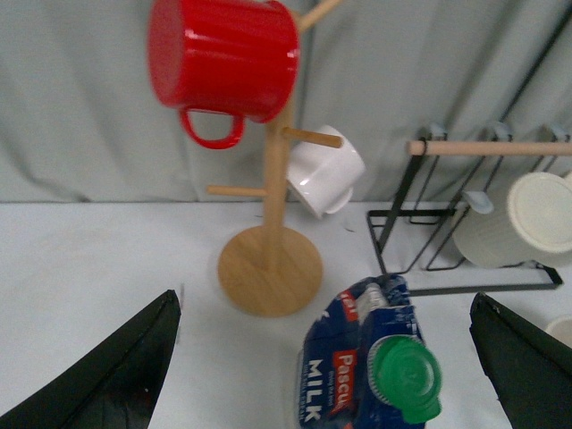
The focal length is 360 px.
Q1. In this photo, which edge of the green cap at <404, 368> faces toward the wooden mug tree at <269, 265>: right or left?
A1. left

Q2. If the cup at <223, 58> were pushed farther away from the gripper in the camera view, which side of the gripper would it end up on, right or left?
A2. left

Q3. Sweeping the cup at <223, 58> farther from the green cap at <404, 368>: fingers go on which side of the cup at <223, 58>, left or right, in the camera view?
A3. right

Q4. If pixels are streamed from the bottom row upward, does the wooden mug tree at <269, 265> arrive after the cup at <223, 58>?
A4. no

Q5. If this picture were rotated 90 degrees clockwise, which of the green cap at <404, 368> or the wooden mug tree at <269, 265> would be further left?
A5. the green cap

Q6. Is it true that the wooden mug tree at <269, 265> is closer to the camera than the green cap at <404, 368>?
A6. no

